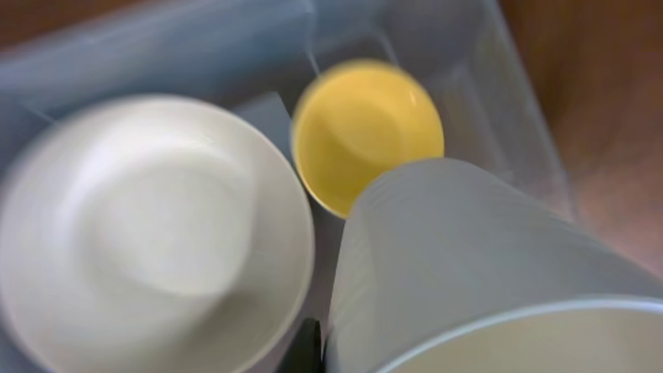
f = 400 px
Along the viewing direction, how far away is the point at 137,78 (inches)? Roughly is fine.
11 inches or so.
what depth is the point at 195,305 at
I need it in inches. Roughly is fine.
Depth: 12 inches.
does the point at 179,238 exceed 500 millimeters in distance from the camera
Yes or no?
No.
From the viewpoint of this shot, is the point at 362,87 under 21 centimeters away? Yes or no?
No.
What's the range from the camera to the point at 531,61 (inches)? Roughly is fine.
I'd estimate 16 inches.
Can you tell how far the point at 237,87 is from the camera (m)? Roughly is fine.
Looks like 0.35 meters.
